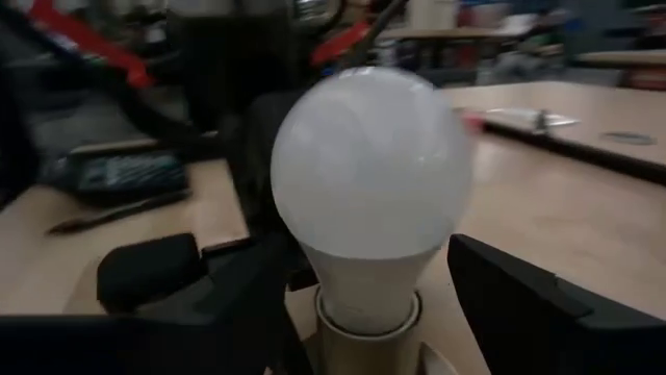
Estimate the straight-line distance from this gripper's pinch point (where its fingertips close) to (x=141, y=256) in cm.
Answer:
10.9

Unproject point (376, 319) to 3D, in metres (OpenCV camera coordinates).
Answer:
(0.015, 0.046, 0.119)

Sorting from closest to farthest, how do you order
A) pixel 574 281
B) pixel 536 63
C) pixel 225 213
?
pixel 574 281 → pixel 225 213 → pixel 536 63

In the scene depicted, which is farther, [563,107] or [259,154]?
[563,107]

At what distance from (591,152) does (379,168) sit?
517 millimetres

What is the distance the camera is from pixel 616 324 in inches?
2.14

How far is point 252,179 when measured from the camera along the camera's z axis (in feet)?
0.588

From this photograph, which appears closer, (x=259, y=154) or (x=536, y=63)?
(x=259, y=154)

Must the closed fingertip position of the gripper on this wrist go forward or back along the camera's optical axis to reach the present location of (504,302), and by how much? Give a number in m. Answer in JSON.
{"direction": "back", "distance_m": 0.032}

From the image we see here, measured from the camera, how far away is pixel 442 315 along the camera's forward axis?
0.223m

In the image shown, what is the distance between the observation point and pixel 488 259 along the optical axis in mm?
84

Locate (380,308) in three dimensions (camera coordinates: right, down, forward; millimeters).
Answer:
(15, 40, 114)

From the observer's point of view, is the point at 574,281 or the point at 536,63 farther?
the point at 536,63

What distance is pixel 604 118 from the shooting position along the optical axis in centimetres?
69.4

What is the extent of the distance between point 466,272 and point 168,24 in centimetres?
17.4

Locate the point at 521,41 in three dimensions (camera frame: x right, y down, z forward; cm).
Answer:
(205.4, -161.3, 368.4)

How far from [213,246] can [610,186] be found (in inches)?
17.66

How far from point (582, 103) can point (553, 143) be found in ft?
1.473

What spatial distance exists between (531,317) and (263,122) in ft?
0.402

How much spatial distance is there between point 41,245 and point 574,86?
4.429ft

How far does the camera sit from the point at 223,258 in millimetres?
167

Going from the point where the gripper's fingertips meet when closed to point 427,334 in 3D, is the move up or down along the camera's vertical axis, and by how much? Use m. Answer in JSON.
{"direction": "down", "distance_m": 0.072}

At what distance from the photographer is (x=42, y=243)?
312 mm

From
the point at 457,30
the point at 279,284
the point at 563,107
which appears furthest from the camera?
the point at 457,30

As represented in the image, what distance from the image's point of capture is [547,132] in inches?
21.02

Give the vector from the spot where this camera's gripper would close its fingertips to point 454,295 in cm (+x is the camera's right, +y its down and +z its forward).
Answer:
(7.4, 5.8, 13.1)

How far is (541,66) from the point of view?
3.538 m
